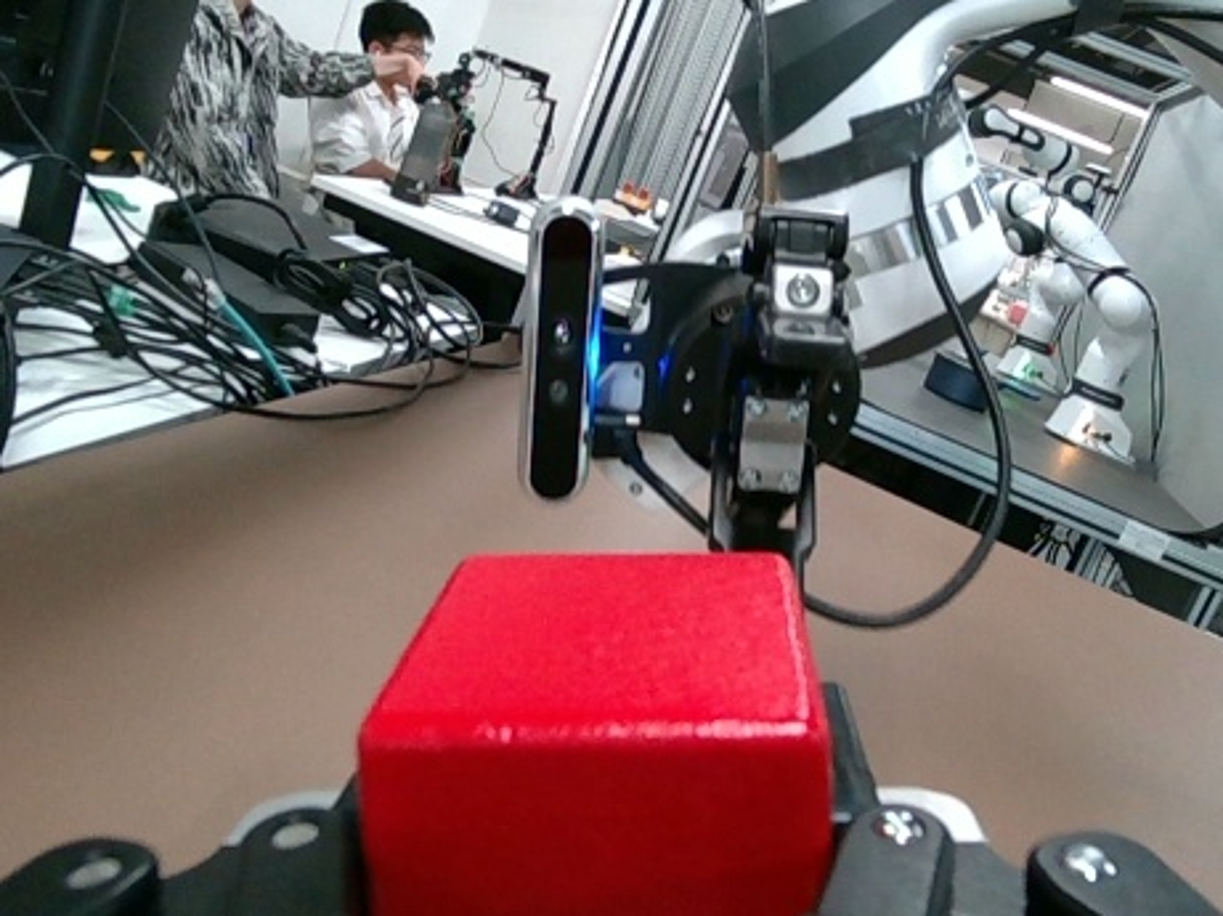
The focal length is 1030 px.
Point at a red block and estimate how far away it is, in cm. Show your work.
Location: (600, 750)
Opposite edges: (359, 764), (829, 764)
Size in pixels = 829 - 359 = 470 px
True size ≈ 4.7 cm
Distance = focal length · true size / size in pixels = 1030 · 4.7 / 470 = 10.3 cm
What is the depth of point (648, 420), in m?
0.403
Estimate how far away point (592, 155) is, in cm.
147.6
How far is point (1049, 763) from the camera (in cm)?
73.8
